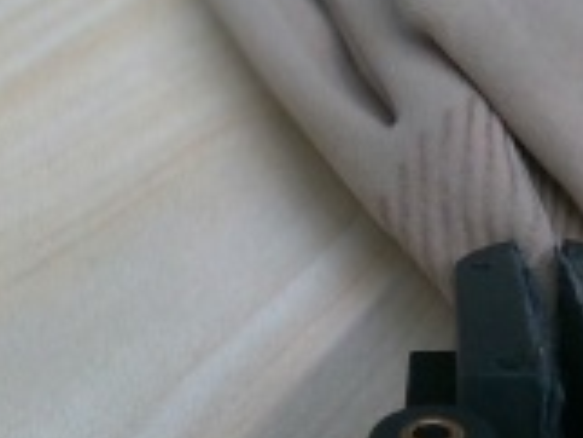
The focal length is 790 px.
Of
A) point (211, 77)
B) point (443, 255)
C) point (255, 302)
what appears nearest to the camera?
point (443, 255)

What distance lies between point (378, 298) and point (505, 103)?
1.38 inches

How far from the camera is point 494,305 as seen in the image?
0.085 m

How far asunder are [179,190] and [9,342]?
34mm

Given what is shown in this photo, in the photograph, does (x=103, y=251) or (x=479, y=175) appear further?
(x=103, y=251)

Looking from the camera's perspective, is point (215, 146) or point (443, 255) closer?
point (443, 255)

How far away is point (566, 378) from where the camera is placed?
85mm

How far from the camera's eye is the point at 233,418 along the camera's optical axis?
116 mm

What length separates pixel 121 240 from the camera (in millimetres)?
131

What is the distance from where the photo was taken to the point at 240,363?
12.0 centimetres

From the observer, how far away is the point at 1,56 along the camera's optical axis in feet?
0.491

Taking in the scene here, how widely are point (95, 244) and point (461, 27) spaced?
0.215 feet

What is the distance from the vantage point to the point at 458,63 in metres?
0.122

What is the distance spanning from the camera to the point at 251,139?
13.8cm

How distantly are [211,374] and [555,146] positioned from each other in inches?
2.37

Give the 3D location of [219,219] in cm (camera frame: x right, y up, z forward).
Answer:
(-1.1, 0.0, 13.2)

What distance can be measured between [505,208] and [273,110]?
46mm

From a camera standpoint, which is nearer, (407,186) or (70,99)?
(407,186)

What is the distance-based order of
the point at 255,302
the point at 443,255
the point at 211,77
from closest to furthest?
the point at 443,255 < the point at 255,302 < the point at 211,77

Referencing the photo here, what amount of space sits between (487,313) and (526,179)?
0.034 m

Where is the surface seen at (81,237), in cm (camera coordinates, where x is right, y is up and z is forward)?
(-3.1, -0.3, 13.1)

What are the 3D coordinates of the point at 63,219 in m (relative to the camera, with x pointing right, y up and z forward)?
(-0.034, 0.000, 0.133)

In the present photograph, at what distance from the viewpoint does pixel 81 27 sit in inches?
6.02
